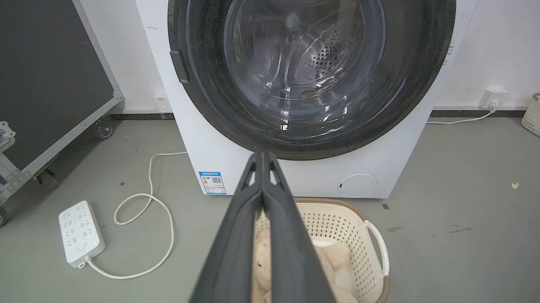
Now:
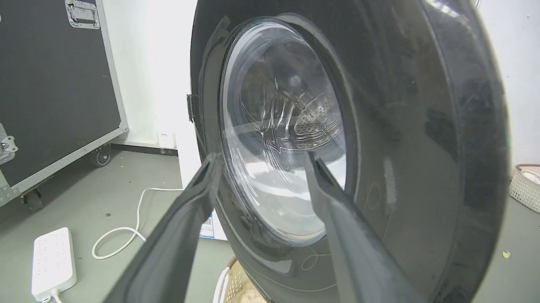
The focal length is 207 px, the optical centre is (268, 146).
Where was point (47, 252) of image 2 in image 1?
[73, 225]
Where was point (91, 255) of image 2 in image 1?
[114, 222]
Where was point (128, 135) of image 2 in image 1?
[125, 104]
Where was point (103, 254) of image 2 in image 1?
[124, 220]
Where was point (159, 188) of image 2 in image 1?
[166, 153]
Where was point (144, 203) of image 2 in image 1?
[154, 169]
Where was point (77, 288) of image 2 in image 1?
[107, 253]
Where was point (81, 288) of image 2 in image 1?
[110, 252]
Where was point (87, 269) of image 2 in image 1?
[113, 235]
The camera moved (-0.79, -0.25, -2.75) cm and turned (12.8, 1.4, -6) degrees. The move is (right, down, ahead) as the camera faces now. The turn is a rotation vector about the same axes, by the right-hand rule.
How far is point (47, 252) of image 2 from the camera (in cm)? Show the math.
Match in image 1: (73, 225)
Lens distortion: too large to triangulate
Depth ≈ 59.1 cm
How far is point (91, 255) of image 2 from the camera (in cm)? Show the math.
Match in image 1: (114, 222)
Lens distortion: too large to triangulate
Depth ≈ 62.6 cm
